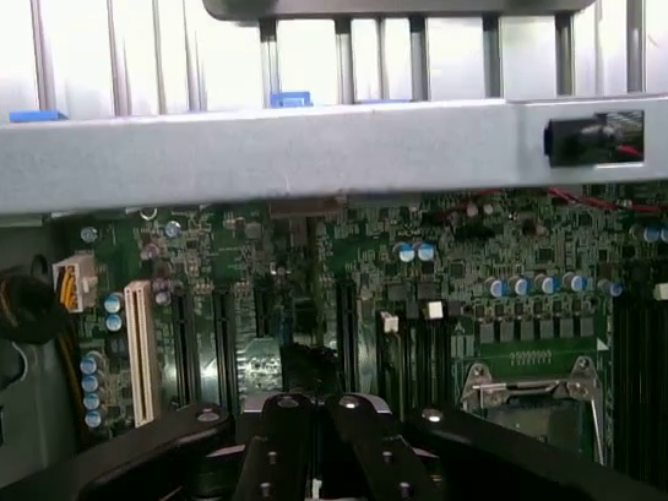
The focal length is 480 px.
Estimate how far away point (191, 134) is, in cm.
8.8
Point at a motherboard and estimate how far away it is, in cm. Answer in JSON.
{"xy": [471, 301], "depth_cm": 24.6}
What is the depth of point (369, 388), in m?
0.245
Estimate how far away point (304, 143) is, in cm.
8.9
